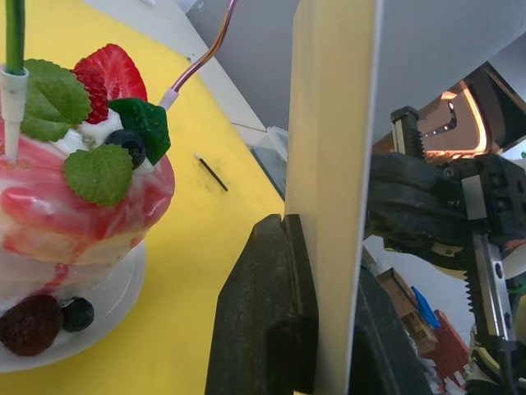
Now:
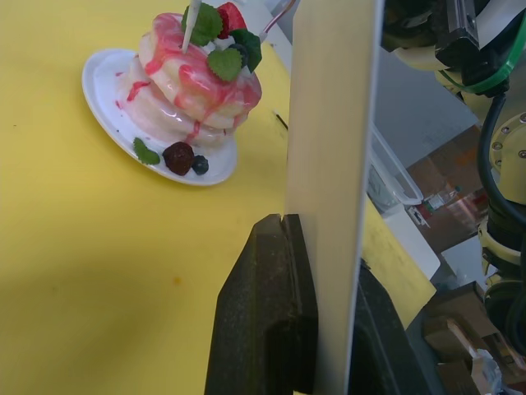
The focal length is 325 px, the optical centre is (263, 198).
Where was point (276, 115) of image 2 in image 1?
[199, 160]
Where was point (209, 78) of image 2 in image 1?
[72, 203]
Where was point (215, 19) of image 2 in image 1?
[75, 93]
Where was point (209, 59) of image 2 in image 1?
[69, 170]
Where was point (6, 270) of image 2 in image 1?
out of view
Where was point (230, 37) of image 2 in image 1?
[112, 116]
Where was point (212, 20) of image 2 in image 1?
[69, 96]
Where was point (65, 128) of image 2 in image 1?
out of view
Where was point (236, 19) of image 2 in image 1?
[125, 72]
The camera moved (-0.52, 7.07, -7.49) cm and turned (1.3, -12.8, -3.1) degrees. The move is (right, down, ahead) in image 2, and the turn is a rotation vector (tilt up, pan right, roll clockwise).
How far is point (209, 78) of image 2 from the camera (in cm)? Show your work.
Same point in image 1: (72, 203)
Lens distortion: small
Corrected for the turn = (72, 203) rotated by (-1.3, 12.8, 3.1) degrees = (159, 202)
Shift in y = 202 - 78 = 124 px
Pixels from centre = 202 - 198 = 4 px
Depth = (focal length * move down - pixels from centre * move ahead) / shift = (325 * 7.07 - 4 * (-7.49)) / 124 = (2297.75 - (-29.96)) / 124 = 2327.71 / 124 = 18.8 cm
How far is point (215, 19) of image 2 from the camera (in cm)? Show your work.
Same point in image 1: (75, 93)
Lens distortion: small
Corrected for the turn = (75, 93) rotated by (-1.3, 12.8, 3.1) degrees = (168, 103)
Shift in y = 103 - 19 = 84 px
Pixels from centre = 103 - 198 = -95 px
Depth = (focal length * move down - pixels from centre * move ahead) / shift = (325 * 7.07 - (-95) * (-7.49)) / 84 = (2297.75 - 711.55) / 84 = 1586.2 / 84 = 18.9 cm
